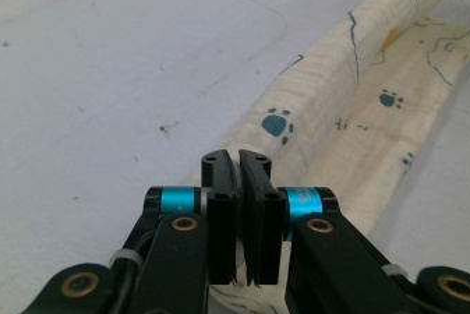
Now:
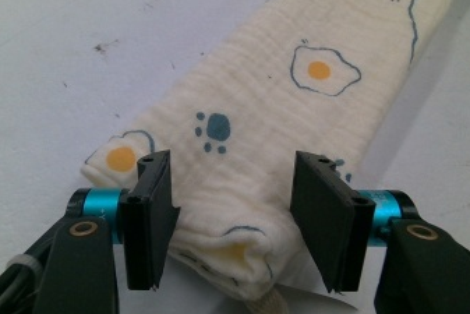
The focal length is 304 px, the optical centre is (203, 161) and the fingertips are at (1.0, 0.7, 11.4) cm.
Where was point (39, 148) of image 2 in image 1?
[116, 213]
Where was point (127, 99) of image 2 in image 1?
[185, 174]
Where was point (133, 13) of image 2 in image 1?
[189, 98]
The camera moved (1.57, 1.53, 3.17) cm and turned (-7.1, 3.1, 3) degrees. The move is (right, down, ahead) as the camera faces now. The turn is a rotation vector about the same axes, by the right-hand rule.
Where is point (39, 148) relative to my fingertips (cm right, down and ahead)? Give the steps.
Same point in image 1: (116, 213)
Lens distortion: small
With the camera's turn undone = (116, 213) rotated by (7.1, -3.1, -3) degrees = (101, 180)
Parallax in x = 101 - 39 = 62 px
Pixels from centre = 101 - 203 = -102 px
Depth = (focal length × move right - pixels from centre × move ahead) / parallax = (304 × 1.57 - (-102) × 3.17) / 62 = (477.28 - (-323.34)) / 62 = 800.62 / 62 = 12.9 cm
Right of the camera = (x - centre x) × depth / focal length = (39 - 203) × 12.9 / 304 = -7.0 cm
Down from the camera = (y - centre y) × depth / focal length = (148 - 161) × 12.9 / 304 = -0.6 cm
From the fingertips = (right, down, depth) - fingertips = (-7.0, -0.6, 12.9) - (1.0, 0.7, 11.4) = (-8.0, -1.3, 1.5) cm
If I closed now, would that point be between the fingertips? no
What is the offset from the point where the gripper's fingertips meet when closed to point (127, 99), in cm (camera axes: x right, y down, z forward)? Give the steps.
Same point in image 1: (185, 174)
Lens distortion: small
With the camera's turn undone = (185, 174) rotated by (7.1, -3.1, -3) degrees = (168, 138)
Parallax in x = 168 - 127 = 41 px
Pixels from centre = 168 - 203 = -35 px
Depth = (focal length × move right - pixels from centre × move ahead) / parallax = (304 × 1.57 - (-35) × 3.17) / 41 = (477.28 - (-110.95)) / 41 = 588.23 / 41 = 14.3 cm
Right of the camera = (x - centre x) × depth / focal length = (127 - 203) × 14.3 / 304 = -3.6 cm
Down from the camera = (y - centre y) × depth / focal length = (99 - 161) × 14.3 / 304 = -2.9 cm
From the fingertips = (right, down, depth) - fingertips = (-3.6, -2.9, 14.3) - (1.0, 0.7, 11.4) = (-4.6, -3.6, 2.9) cm
If I closed now, would that point be between the fingertips? no
